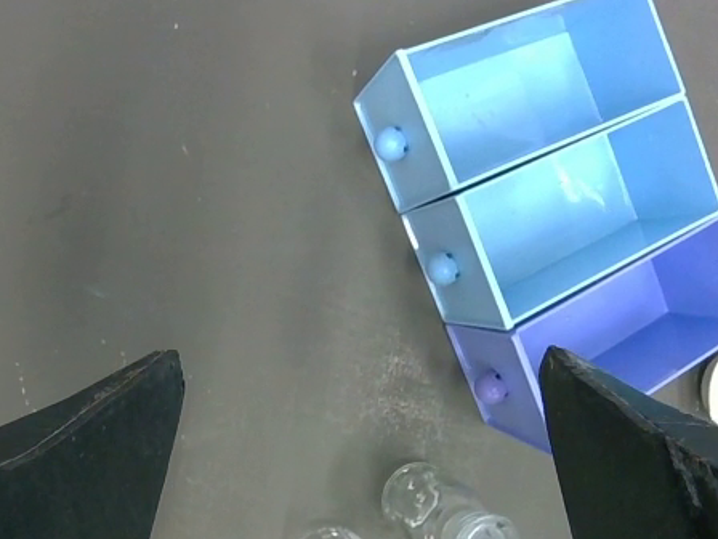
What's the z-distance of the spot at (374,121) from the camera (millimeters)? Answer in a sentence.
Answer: The estimated depth of the spot at (374,121) from the camera is 372 mm.
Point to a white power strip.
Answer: I don't see a white power strip.
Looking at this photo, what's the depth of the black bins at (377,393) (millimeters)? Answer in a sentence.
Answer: No black bins in view, so I can't say.
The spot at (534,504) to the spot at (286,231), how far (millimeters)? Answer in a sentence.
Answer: The straight-line distance between the spot at (534,504) and the spot at (286,231) is 244 mm.
